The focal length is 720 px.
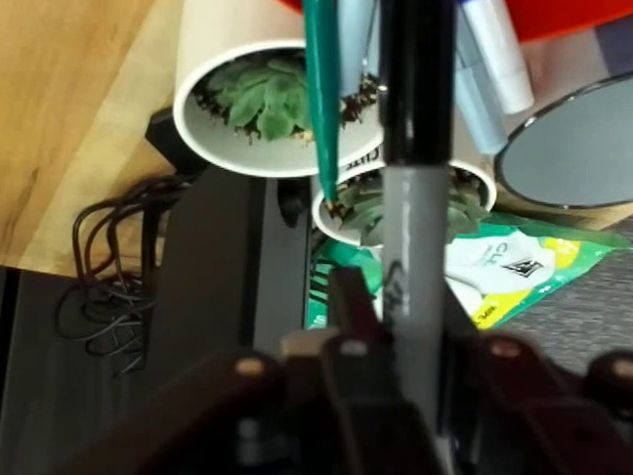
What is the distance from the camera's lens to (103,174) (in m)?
0.386

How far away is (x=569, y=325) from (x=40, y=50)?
3.824m

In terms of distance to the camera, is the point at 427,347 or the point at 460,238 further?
the point at 460,238

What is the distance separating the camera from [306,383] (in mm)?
125

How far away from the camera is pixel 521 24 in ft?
0.636

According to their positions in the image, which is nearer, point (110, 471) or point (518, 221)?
point (110, 471)

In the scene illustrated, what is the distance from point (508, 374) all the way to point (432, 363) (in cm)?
2.2

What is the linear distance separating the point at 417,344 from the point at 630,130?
0.109 metres

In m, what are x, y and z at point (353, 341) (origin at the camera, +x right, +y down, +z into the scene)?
(0.006, 0.019, 0.129)

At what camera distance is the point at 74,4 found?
275mm

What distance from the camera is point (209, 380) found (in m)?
0.114

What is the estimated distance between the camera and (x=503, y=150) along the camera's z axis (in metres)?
0.213

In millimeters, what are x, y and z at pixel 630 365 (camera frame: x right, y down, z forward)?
(52, 21, 123)

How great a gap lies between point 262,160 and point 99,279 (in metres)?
0.251

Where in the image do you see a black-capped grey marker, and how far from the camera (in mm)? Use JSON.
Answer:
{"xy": [418, 178], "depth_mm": 138}

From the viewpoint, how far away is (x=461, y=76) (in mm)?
190

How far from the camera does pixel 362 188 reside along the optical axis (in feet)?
1.031
